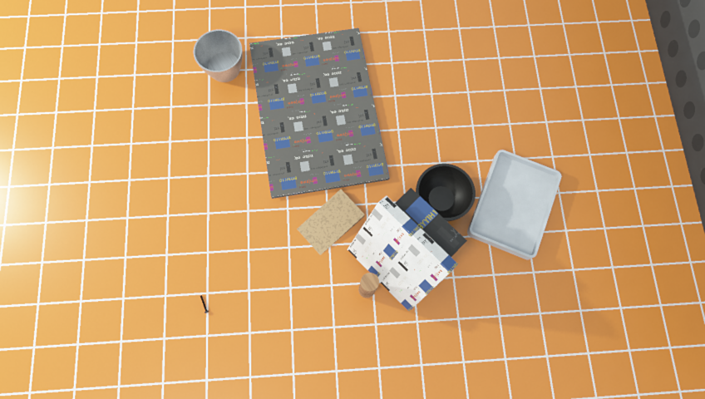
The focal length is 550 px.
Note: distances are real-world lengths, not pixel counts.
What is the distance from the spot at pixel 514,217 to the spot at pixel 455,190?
around 9.0 centimeters
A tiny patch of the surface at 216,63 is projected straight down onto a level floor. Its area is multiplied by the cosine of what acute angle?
around 0 degrees
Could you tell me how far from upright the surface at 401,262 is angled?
around 24 degrees
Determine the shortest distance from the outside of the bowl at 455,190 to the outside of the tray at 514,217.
around 1.3 centimeters
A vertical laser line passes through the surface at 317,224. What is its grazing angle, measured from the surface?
around 82 degrees
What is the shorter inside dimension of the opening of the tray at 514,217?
around 8.9 centimeters
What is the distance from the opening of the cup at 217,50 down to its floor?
around 4.3 centimeters
